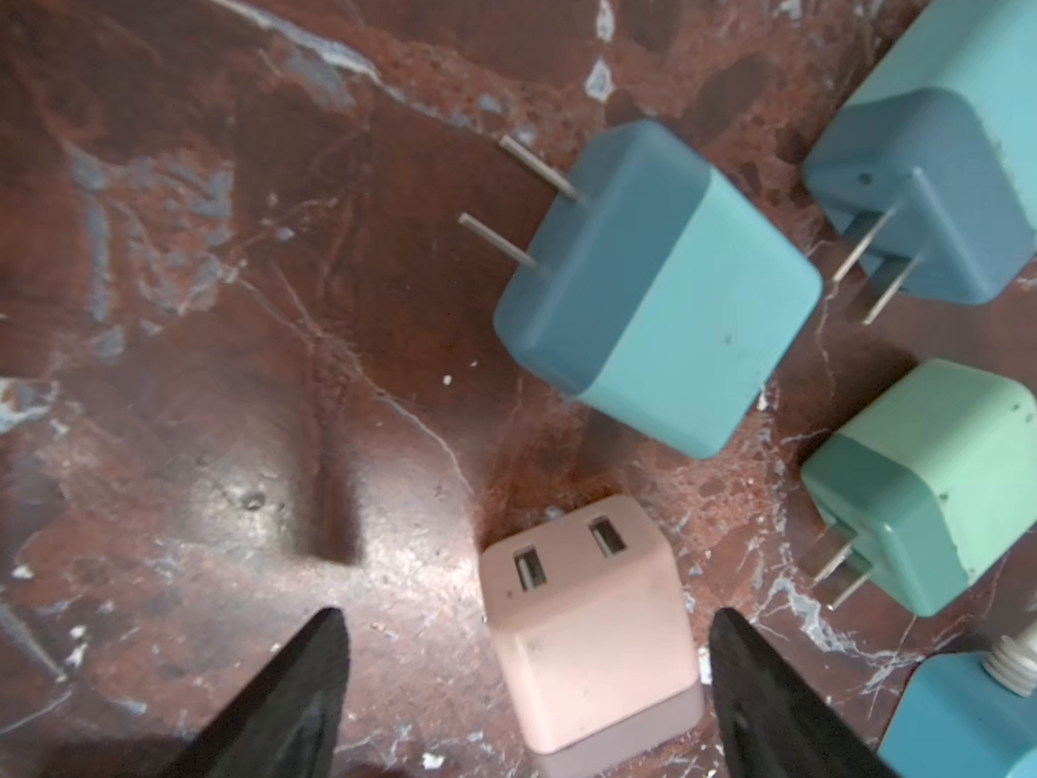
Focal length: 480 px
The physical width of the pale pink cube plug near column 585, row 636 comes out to 4.0 cm.
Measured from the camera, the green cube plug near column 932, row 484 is 10.6 cm away.
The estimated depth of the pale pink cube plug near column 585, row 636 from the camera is 9.6 cm.
